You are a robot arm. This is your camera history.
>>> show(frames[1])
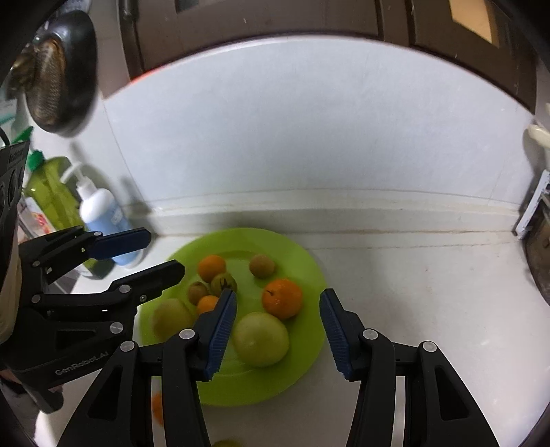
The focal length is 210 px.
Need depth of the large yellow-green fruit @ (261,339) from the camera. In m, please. around 0.154 m
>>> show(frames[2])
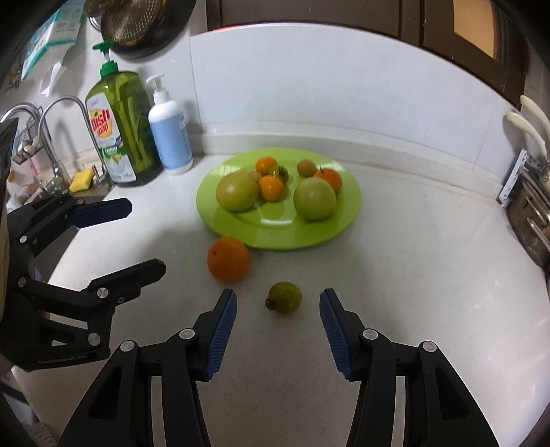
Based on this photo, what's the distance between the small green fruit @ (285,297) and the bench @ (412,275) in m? around 0.151 m
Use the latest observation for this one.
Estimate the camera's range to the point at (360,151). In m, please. around 0.338 m
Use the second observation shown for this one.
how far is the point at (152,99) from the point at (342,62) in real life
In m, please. around 0.345 m
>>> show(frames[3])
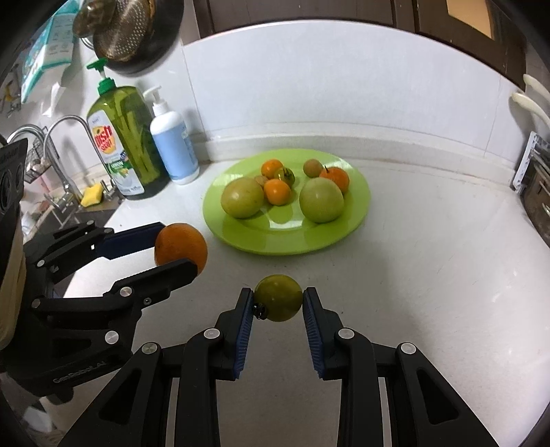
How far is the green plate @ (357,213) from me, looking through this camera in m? around 0.226 m
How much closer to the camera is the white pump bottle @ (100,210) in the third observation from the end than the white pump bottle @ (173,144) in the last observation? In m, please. 0.085 m
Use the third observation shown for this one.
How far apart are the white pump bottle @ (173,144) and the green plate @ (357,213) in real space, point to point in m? around 0.294 m
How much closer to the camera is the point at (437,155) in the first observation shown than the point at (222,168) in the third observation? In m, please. 0.174 m
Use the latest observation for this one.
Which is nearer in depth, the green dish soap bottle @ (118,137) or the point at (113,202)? the green dish soap bottle @ (118,137)
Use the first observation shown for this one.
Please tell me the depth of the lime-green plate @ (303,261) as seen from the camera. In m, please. around 0.240 m
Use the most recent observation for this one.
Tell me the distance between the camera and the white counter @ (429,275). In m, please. around 0.182 m
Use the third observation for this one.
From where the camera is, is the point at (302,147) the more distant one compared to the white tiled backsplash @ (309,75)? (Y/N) Y
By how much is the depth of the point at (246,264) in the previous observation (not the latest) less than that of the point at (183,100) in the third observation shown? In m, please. 0.119 m
